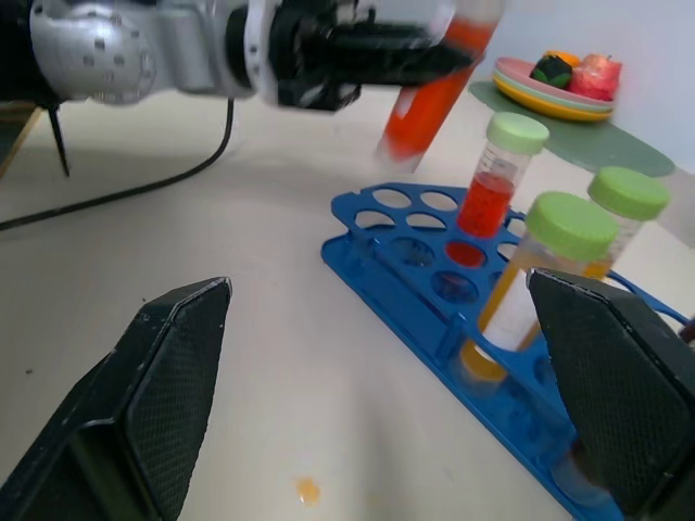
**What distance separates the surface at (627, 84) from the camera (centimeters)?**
approx. 66.5 cm

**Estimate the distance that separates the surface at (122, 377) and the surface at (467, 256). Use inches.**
approx. 9.2 in

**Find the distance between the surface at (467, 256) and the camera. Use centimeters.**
approx. 26.5 cm

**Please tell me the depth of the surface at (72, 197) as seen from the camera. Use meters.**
approx. 0.307 m

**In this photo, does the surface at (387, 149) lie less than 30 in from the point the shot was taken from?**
yes

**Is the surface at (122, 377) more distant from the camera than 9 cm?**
no

